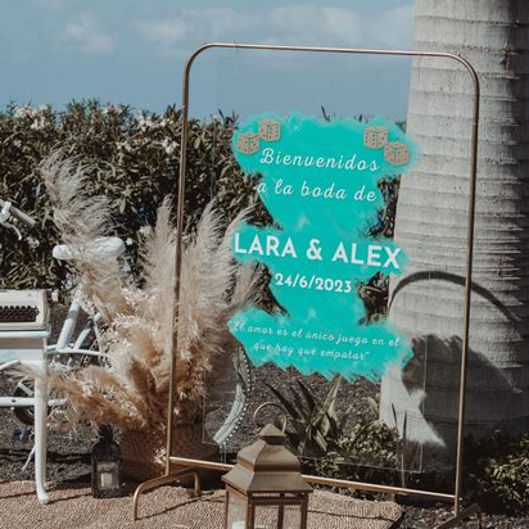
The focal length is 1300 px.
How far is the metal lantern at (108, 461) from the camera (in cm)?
575.8
